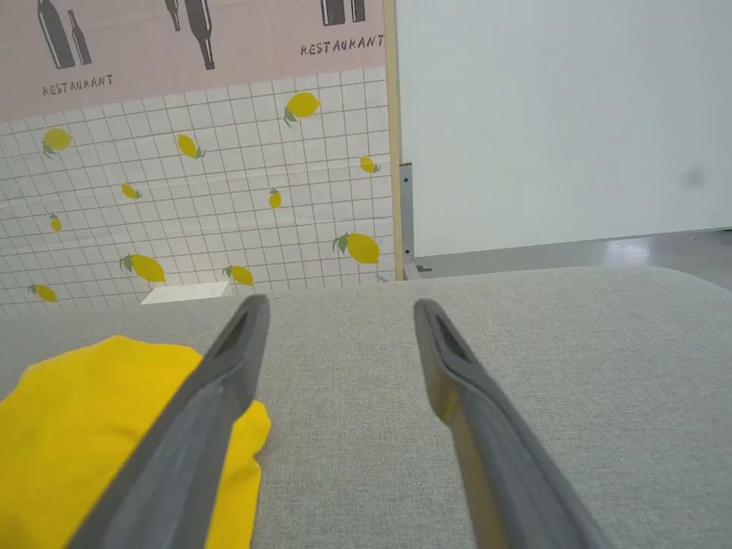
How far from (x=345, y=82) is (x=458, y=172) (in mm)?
422

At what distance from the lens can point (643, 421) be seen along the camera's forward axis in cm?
26.5

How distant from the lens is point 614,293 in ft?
1.387

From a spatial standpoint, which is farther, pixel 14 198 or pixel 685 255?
pixel 685 255

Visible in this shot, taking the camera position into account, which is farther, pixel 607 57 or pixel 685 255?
pixel 685 255

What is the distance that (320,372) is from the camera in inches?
12.71

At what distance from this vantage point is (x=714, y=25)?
0.931 m

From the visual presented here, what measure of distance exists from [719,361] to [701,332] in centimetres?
4.3

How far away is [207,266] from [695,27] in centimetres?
135.5

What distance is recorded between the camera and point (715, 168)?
1.098 m

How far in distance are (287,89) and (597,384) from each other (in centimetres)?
78.6

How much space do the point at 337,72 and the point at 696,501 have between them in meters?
0.844

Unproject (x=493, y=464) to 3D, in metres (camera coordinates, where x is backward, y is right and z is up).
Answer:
(-0.065, 0.021, -0.032)

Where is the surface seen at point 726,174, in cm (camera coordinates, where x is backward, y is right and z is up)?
(-110.8, 100.9, 28.1)

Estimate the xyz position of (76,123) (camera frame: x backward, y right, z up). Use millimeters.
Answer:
(-801, -677, 355)

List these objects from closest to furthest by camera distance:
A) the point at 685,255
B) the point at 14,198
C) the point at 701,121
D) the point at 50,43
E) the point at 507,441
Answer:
the point at 507,441, the point at 50,43, the point at 14,198, the point at 701,121, the point at 685,255

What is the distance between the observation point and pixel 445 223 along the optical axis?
114.1 centimetres

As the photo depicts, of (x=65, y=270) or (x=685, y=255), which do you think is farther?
(x=685, y=255)

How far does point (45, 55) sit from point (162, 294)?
0.609 metres

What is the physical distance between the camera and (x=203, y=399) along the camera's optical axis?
72 mm

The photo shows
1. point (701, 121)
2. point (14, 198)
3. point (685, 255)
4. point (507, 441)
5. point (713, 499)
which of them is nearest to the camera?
point (507, 441)

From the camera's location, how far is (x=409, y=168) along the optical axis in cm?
104.8

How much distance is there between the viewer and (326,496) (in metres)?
0.225
